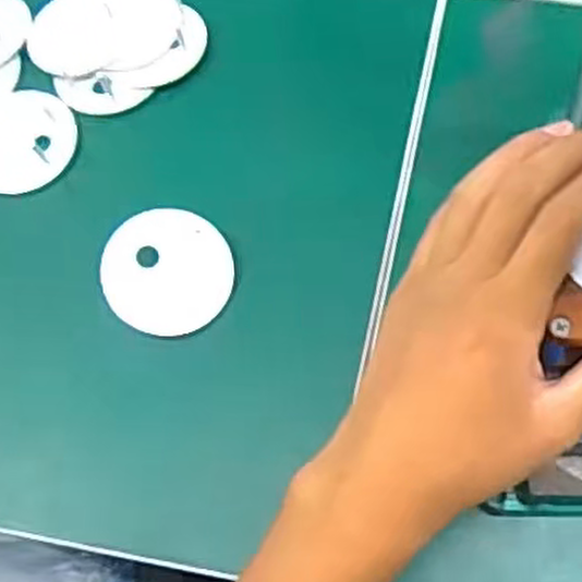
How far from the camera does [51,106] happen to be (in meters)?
0.48

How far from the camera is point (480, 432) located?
11.76 inches

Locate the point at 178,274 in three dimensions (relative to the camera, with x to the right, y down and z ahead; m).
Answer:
(-0.056, -0.009, 0.436)

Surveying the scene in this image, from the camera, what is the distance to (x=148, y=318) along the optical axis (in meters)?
0.43

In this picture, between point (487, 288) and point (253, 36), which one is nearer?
point (487, 288)

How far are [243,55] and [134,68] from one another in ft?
0.21

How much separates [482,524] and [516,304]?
0.439 ft

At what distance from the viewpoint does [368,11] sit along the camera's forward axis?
19.75 inches

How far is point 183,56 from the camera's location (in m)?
0.49

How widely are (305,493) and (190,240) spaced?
0.519 feet

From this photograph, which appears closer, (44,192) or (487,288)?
(487,288)

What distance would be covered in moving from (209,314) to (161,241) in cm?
4.4

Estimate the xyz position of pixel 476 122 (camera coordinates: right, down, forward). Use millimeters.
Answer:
(105, -95, 471)

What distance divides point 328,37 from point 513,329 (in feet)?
0.89

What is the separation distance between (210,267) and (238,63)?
0.453 ft

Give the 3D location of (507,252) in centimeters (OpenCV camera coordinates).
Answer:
(7.7, -1.4, 29.5)

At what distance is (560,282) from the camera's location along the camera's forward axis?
29.9 centimetres

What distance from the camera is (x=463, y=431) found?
29.8 centimetres

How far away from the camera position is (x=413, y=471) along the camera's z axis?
1.002ft

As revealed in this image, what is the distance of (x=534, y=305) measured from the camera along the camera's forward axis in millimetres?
296
